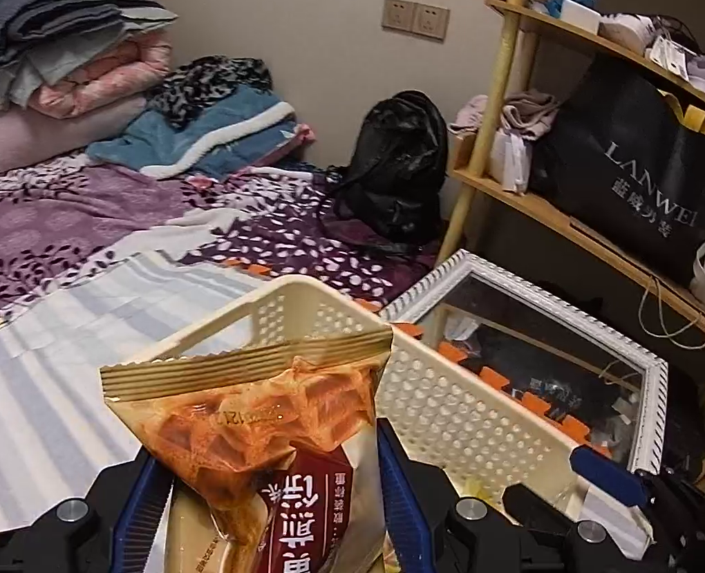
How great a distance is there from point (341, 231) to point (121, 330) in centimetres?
53.1

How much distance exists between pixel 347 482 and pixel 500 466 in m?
0.259

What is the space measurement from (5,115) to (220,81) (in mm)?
639

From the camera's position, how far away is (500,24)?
0.790 meters

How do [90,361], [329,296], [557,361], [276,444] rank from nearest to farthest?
1. [276,444]
2. [329,296]
3. [90,361]
4. [557,361]

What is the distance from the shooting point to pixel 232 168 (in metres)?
1.042

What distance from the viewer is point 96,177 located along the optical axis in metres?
0.912

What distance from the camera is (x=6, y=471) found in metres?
0.245

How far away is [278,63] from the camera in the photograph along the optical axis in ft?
3.739

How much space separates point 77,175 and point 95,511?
112.1 cm

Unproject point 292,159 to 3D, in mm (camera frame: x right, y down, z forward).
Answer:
(-169, -379, 1219)

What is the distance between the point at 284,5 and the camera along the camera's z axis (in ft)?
3.402

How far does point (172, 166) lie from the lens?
98.1 cm

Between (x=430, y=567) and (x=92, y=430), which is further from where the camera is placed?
(x=92, y=430)

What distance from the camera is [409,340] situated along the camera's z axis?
12.53 inches

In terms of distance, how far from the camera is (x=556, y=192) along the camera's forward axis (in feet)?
2.244

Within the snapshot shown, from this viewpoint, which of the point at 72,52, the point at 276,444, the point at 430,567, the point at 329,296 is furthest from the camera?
the point at 72,52

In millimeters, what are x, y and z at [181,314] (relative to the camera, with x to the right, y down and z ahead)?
(-202, 31, 475)

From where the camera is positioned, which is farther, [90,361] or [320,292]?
[90,361]

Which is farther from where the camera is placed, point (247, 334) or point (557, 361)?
point (557, 361)

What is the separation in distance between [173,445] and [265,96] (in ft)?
4.055

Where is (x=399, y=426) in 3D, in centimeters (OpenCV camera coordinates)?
(4.3, 11.8, 35.0)

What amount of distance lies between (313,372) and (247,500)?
0.037 meters
